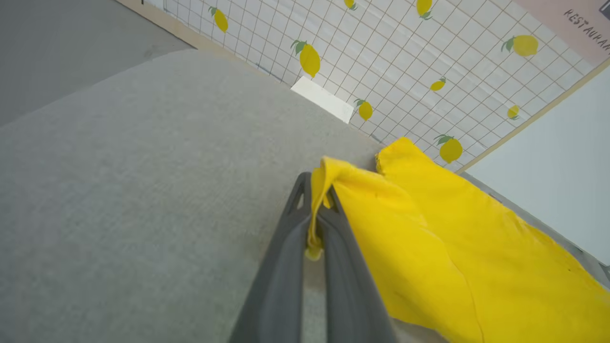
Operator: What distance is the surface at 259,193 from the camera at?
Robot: 7.9 inches
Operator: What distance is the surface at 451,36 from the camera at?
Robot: 24.2 inches
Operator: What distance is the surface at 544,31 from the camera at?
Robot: 21.4 inches
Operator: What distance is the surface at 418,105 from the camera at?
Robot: 29.8 inches
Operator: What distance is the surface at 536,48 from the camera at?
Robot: 22.5 inches
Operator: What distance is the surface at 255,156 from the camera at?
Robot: 8.8 inches
